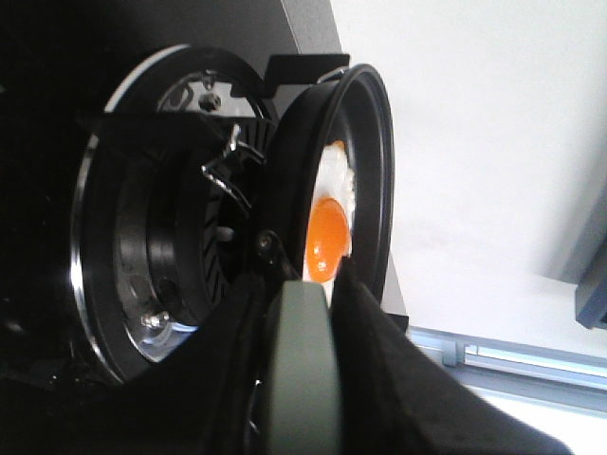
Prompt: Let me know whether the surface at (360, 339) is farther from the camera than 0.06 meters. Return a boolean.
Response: true

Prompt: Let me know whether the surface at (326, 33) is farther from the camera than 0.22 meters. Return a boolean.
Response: true

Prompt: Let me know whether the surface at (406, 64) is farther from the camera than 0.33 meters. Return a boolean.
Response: true

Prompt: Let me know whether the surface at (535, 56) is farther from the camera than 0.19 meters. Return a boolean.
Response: true

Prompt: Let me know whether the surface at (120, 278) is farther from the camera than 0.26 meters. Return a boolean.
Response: false

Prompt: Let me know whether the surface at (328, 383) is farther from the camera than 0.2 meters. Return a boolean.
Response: false

